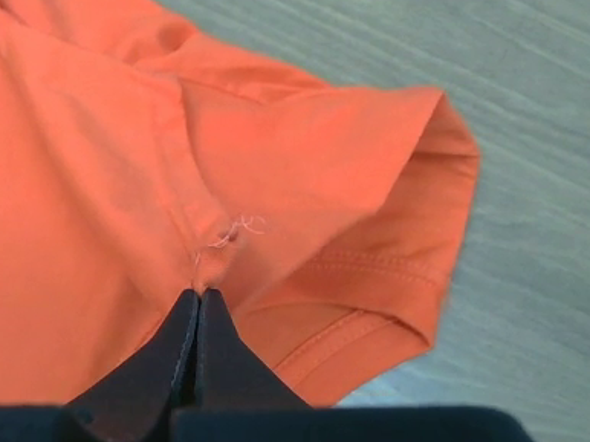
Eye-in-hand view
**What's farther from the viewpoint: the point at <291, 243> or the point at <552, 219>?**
the point at <552, 219>

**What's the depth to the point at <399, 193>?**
280 millimetres

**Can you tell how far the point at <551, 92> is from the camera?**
312 millimetres

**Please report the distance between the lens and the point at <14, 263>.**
255 millimetres

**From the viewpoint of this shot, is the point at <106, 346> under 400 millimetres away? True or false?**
true

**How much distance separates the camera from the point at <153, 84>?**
266 millimetres

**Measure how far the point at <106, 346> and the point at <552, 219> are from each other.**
211 millimetres

